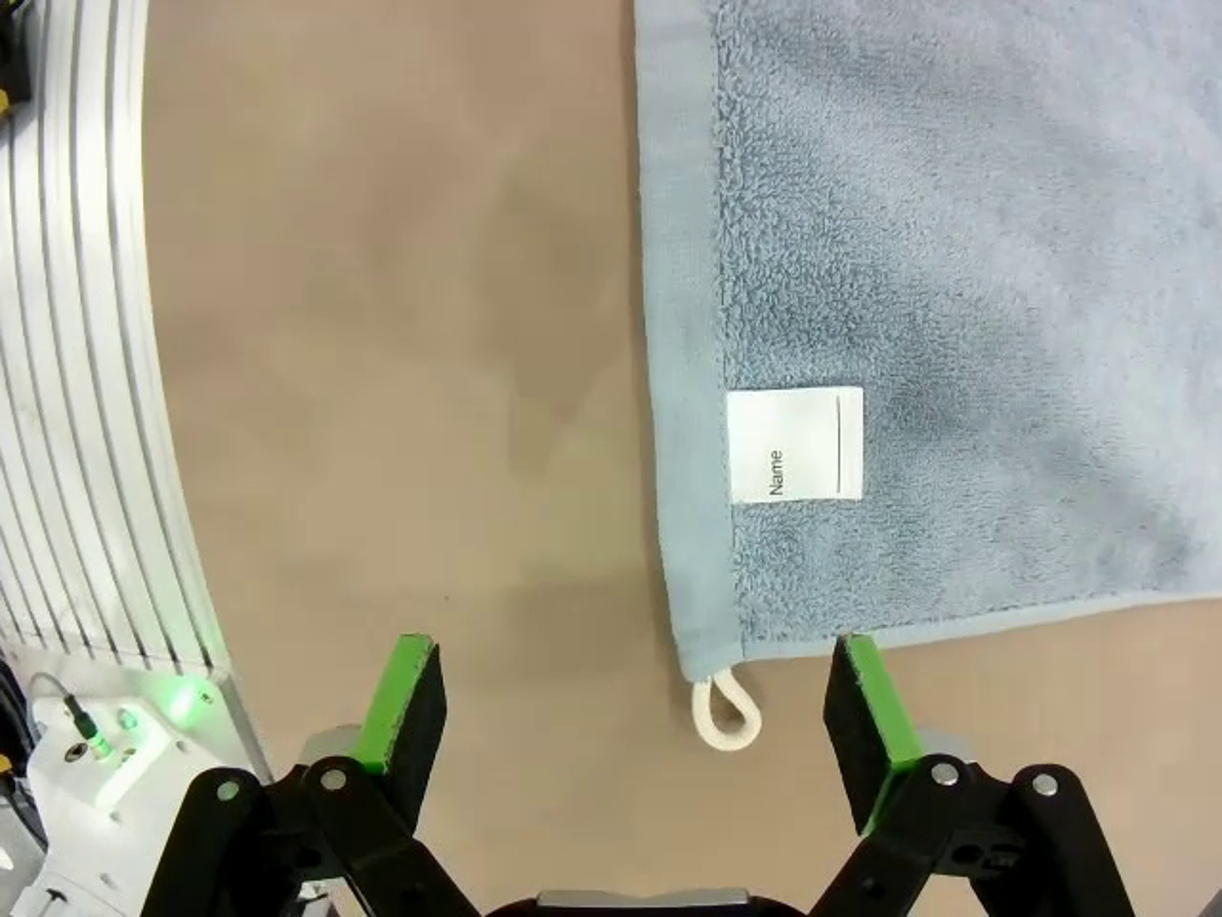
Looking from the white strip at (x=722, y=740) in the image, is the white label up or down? up
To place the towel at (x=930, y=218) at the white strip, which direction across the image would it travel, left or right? left
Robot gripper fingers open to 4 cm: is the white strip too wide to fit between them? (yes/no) no
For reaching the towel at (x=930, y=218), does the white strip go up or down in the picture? up
